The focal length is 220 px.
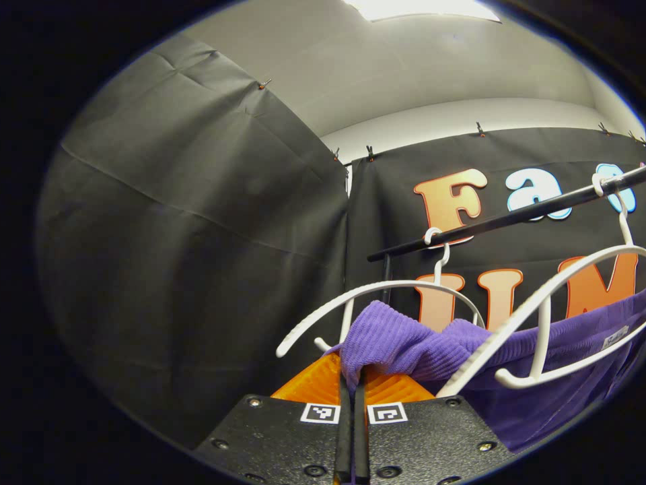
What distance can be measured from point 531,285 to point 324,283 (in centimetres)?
65.7

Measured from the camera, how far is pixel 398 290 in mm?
674

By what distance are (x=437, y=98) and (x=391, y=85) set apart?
1.553ft

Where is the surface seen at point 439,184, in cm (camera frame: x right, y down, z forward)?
(41.6, -24.4, 67.7)

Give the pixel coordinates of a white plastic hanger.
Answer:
(564,289)

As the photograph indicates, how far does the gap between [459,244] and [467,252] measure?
0.04m

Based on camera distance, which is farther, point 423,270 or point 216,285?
point 423,270

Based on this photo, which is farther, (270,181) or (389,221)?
(389,221)

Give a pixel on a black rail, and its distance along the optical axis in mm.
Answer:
(531, 212), 147 mm

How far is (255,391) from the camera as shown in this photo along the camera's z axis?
418 mm

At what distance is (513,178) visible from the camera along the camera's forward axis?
0.47 metres

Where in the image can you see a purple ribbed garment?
(423, 343)

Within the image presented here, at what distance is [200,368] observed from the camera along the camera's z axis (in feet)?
1.13

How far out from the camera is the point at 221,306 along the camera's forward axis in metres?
0.44

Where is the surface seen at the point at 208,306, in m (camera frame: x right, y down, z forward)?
(-0.263, 0.158, 0.415)

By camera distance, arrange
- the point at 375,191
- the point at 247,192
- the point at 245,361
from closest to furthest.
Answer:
the point at 245,361 < the point at 247,192 < the point at 375,191

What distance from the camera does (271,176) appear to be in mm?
636

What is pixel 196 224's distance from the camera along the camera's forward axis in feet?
1.41

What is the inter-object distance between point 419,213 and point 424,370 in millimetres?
701

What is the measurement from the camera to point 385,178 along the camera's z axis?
2.883ft
